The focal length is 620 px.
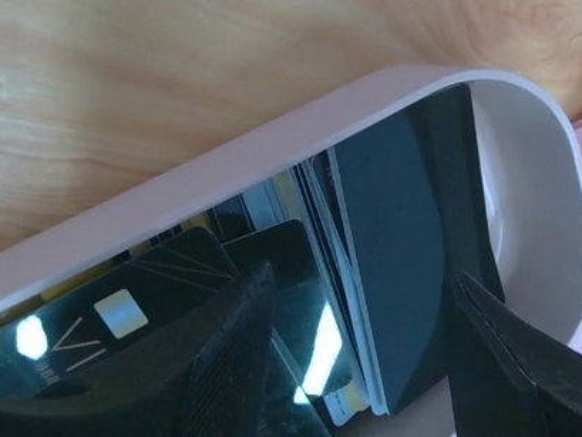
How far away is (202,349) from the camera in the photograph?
9.4 centimetres

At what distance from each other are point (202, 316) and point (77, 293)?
0.165 ft

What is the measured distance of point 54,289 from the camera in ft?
0.490

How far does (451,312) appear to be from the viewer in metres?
0.129

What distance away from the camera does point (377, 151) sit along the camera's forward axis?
159mm

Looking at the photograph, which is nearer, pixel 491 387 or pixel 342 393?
pixel 491 387

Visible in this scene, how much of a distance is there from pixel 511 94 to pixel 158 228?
0.097 metres

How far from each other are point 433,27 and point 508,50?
30 millimetres

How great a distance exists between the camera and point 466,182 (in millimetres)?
177

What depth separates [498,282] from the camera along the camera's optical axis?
195mm

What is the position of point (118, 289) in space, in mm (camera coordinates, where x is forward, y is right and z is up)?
(151, -40, -17)

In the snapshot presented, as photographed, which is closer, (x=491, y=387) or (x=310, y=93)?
(x=491, y=387)

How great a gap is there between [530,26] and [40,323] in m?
0.168

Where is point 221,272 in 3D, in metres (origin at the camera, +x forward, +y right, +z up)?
(0.155, -0.017, -0.013)

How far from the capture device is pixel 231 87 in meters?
0.172

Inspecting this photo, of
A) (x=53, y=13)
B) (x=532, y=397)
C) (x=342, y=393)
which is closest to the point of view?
(x=532, y=397)

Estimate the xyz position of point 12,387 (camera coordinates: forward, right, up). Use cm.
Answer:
(15.3, -6.5, -4.0)

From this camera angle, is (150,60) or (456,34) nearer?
(150,60)

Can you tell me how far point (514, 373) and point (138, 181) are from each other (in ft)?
0.390

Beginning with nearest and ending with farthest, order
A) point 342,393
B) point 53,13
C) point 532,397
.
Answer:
point 532,397
point 53,13
point 342,393

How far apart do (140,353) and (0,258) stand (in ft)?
0.271

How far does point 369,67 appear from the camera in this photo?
7.14 inches

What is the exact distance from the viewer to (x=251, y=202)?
0.500 ft
